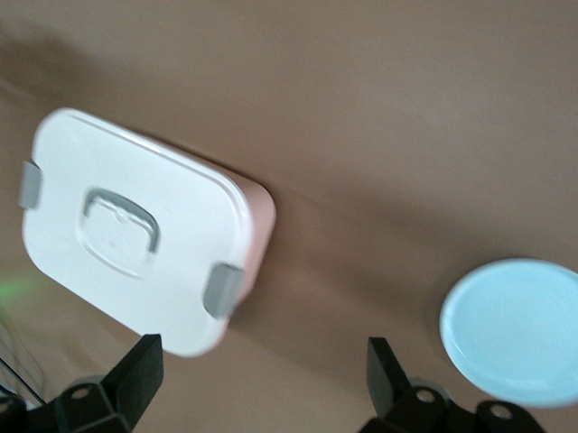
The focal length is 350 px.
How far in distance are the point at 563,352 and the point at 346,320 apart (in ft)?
0.875

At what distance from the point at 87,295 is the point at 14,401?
0.424 meters

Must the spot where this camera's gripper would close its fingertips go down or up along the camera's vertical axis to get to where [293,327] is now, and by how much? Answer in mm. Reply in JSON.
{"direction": "down", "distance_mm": 112}

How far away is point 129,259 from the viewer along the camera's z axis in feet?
1.444

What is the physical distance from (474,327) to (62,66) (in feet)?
2.584

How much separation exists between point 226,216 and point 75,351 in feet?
1.997

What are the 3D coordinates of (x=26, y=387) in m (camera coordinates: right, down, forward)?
(-0.632, 0.405, 0.828)

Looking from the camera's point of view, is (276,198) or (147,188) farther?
(276,198)

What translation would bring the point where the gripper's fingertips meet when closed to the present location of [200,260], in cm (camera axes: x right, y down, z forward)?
(-9.3, -1.1, 23.9)

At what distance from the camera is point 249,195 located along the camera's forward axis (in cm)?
43.7

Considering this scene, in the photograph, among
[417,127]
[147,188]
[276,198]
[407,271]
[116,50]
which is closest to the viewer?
[147,188]

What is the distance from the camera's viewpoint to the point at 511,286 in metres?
0.429

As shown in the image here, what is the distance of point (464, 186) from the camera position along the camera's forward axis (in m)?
0.431

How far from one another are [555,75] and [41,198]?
25.69 inches

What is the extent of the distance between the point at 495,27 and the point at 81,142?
0.509 metres

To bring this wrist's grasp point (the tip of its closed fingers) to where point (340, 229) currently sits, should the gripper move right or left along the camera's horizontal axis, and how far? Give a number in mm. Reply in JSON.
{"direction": "right", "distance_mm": 80}

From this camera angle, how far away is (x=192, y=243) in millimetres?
402

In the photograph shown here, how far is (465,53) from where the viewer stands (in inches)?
16.01

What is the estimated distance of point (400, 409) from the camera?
0.100 metres

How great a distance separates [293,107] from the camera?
0.488 meters

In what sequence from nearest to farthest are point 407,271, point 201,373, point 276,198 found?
point 407,271
point 276,198
point 201,373

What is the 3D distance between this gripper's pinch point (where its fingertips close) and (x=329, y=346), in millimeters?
401

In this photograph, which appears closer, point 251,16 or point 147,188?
point 147,188

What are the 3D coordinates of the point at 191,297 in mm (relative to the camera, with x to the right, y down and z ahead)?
(-120, 95, 416)

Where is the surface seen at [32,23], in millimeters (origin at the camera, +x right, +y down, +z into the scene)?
(-466, -350, 626)

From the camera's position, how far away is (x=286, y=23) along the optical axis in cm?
47.1

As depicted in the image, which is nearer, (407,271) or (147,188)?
(147,188)
